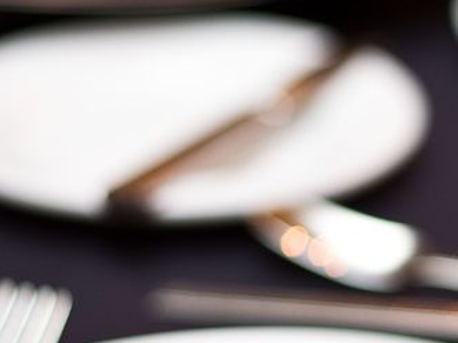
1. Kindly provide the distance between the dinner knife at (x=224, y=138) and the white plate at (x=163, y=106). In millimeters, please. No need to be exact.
62
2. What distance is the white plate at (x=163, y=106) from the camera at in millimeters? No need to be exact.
977
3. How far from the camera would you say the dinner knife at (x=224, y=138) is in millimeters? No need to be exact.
921
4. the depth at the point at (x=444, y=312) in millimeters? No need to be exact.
835
